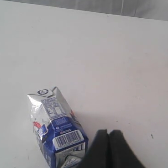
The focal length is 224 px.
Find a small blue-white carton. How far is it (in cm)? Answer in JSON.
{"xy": [56, 133], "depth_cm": 24.7}
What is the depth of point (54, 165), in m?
0.246
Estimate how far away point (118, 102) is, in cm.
37.6
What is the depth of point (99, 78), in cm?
42.5
